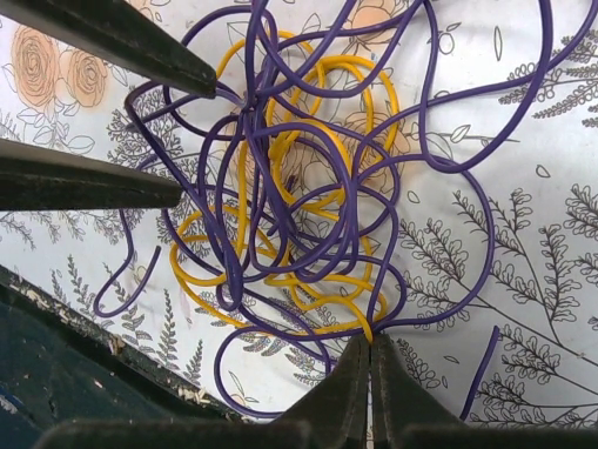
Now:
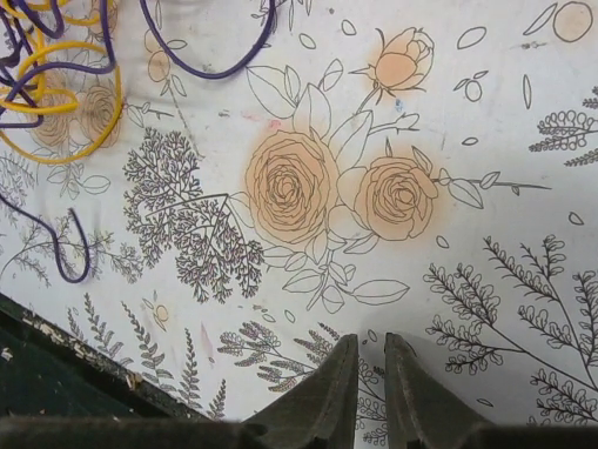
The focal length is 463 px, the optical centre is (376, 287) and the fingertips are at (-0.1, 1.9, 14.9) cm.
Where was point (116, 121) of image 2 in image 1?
[101, 80]
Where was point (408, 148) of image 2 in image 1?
[381, 103]
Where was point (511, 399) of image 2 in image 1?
[477, 355]
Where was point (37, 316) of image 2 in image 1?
[23, 282]
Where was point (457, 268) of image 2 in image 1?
[427, 223]
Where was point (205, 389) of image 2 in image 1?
[182, 350]
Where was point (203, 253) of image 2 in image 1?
[183, 212]
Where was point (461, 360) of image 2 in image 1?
[429, 316]
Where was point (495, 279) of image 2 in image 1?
[463, 233]
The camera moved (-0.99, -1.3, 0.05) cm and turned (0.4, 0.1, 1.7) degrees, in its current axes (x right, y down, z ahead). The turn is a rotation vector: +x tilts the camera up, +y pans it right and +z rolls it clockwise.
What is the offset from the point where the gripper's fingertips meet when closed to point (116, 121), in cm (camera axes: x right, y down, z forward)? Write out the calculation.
Same point in image 1: (101, 80)
Lens distortion: small
Without the rotation = (101, 80) rotated by (-0.4, -0.1, -1.7) degrees = (95, 92)
Disparity in y = 92 − 121 = -29 px
Pixels from centre = 92 − 287 = -195 px
Depth = (focal length × move down − pixels from centre × move ahead) ÷ disparity = (463 × (-1.3) − (-195) × 0.05) ÷ (-29) = (-601.9 − (-9.75)) ÷ (-29) = -592.15 ÷ (-29) = 20.4 cm
Right of the camera ≈ -11.6 cm
Down from the camera ≈ -7.4 cm
From the fingertips = (right, down, depth) − fingertips = (-11.6, -7.4, 20.4) − (-0.1, 1.9, 14.9) = (-11.5, -9.3, 5.5) cm
Between the fingers? no
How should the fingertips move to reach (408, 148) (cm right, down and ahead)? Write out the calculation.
Same point in image 1: (381, 103)
Lens distortion: small
Without the rotation = (381, 103) rotated by (-0.4, -0.1, -1.7) degrees = (375, 107)
Disparity in y = 107 − 148 = -41 px
Pixels from centre = 107 − 287 = -180 px
Depth = (focal length × move down − pixels from centre × move ahead) ÷ disparity = (463 × (-1.3) − (-180) × 0.05) ÷ (-41) = (-601.9 − (-9)) ÷ (-41) = -592.9 ÷ (-41) = 14.5 cm
Right of the camera = (x − centre x) × depth ÷ focal length = (408 − 376) × 14.5 ÷ 463 = 1.0 cm
Down from the camera = (y − centre y) × depth ÷ focal length = (148 − 287) × 14.5 ÷ 463 = -4.4 cm
From the fingertips = (right, down, depth) − fingertips = (1.0, -4.4, 14.5) − (-0.1, 1.9, 14.9) = (1.1, -6.3, -0.4) cm
Between the fingers? no
